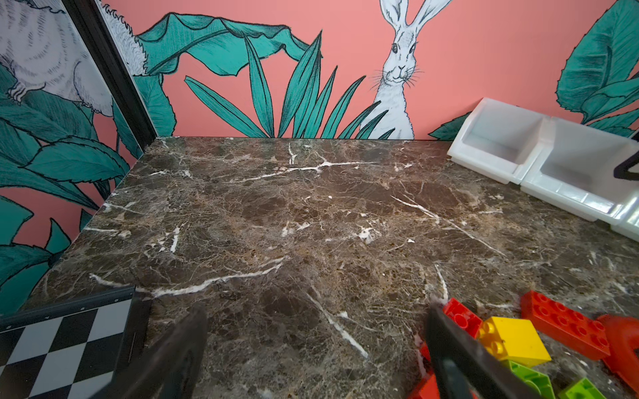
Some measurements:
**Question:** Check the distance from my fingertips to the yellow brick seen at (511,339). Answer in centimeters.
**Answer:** ~23.5 cm

